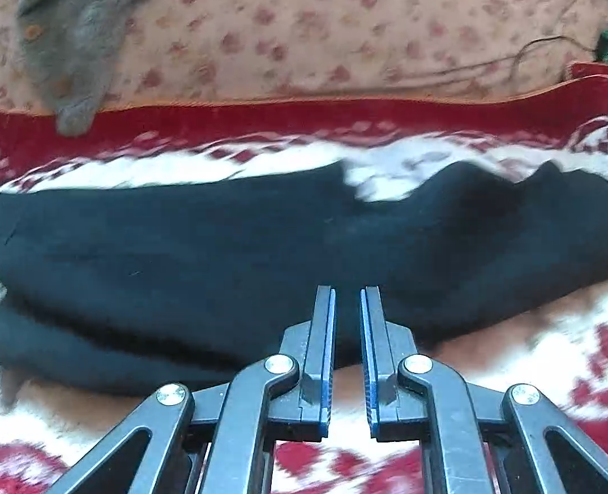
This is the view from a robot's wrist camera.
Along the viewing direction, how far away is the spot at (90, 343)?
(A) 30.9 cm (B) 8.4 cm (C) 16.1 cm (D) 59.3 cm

(C)

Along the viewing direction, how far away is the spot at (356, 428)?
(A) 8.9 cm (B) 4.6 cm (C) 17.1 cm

(C)

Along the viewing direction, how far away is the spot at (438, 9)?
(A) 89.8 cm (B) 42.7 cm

(B)

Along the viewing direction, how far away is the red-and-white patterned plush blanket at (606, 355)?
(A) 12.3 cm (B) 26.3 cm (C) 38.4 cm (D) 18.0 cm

(D)

